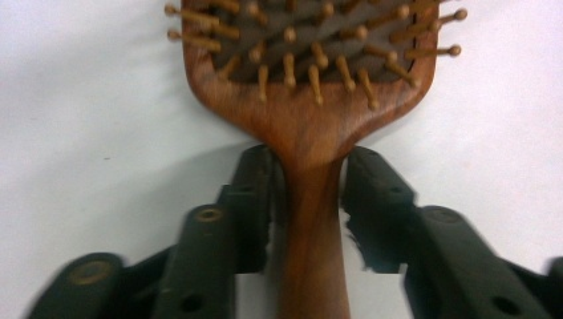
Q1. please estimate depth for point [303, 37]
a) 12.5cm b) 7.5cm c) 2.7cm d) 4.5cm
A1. b

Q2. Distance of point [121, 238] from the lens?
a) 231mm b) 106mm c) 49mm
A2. b

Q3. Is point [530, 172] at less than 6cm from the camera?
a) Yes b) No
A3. b

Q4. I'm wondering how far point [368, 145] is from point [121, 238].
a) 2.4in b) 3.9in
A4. b

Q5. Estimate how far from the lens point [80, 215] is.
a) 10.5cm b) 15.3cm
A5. a

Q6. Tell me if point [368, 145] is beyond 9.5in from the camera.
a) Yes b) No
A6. b

